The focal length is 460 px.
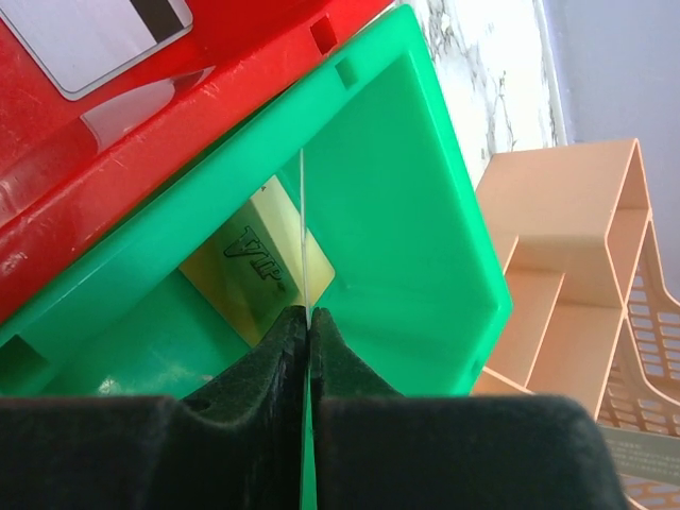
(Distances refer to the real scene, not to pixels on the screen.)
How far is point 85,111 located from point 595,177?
0.26m

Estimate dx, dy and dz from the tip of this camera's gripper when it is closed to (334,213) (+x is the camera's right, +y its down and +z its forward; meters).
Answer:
(0.007, -0.037, 0.040)

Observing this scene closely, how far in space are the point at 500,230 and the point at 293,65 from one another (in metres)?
0.21

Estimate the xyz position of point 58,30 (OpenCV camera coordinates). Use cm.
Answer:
(-8.2, -6.6, 13.1)

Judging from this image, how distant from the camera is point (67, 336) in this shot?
69 mm

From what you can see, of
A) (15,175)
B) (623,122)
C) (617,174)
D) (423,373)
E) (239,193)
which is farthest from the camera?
(623,122)

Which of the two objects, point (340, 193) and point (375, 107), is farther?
point (340, 193)

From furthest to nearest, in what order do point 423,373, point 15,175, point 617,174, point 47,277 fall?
point 617,174 → point 423,373 → point 15,175 → point 47,277

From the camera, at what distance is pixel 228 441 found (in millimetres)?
44

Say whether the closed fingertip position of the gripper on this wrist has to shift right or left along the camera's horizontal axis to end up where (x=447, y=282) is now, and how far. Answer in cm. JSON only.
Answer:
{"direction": "right", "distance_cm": 5.1}

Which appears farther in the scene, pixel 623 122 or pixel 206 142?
pixel 623 122

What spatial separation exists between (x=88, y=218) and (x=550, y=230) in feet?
0.82

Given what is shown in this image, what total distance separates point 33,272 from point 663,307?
440mm

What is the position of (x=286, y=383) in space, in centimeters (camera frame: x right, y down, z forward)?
(-1.0, 2.3, 8.4)

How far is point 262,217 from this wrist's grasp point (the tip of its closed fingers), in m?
0.06

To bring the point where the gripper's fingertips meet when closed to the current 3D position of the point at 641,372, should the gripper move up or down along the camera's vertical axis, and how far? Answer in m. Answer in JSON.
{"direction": "down", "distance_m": 0.061}

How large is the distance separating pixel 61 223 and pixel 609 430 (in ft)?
1.34

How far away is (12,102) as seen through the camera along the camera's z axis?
4.91 inches

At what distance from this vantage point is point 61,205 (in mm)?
69

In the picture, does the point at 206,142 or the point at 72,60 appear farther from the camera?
the point at 72,60

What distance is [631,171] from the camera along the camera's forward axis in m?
0.29

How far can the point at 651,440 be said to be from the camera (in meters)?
0.34

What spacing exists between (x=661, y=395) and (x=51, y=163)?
398 millimetres

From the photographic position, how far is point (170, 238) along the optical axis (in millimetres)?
81

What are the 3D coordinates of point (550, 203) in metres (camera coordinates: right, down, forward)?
(0.125, -0.031, 0.277)

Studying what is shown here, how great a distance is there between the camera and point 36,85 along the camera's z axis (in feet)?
0.42

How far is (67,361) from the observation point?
69 millimetres
